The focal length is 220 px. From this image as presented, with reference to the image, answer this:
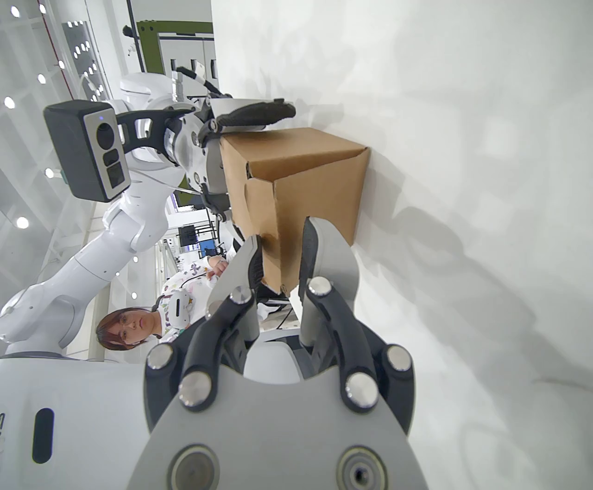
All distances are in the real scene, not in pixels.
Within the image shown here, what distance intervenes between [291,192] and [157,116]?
0.624ft

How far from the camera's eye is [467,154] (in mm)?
88

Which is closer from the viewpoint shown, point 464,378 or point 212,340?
point 212,340

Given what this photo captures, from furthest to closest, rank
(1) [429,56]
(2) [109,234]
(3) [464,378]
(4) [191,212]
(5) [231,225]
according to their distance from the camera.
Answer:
(4) [191,212]
(2) [109,234]
(5) [231,225]
(3) [464,378]
(1) [429,56]

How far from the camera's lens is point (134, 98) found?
0.871 feet

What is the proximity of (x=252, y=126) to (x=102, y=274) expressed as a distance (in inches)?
20.83

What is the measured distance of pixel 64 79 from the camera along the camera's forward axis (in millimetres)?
4611

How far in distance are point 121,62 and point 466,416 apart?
7.126 meters

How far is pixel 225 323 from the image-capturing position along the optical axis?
0.077 meters

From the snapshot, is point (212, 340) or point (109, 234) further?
point (109, 234)

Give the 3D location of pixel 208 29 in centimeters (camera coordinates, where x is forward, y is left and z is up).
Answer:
(60.0, 23.5, 59.9)

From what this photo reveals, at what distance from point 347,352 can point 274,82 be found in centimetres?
28.1

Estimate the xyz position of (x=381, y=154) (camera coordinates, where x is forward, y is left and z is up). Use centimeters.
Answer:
(13.2, -5.6, 5.0)

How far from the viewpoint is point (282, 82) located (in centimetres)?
22.7

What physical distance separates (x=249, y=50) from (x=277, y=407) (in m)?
0.383

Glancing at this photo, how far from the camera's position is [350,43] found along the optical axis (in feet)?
0.429

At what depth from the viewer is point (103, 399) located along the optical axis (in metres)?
0.335

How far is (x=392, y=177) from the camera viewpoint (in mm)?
128

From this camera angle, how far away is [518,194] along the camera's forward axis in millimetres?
75

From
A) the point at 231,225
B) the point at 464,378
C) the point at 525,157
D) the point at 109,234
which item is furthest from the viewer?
the point at 109,234

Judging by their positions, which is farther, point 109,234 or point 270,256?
point 109,234

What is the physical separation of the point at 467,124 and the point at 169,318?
1.093 meters

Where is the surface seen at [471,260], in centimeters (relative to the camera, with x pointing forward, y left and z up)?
(9.6, -8.3, -1.1)
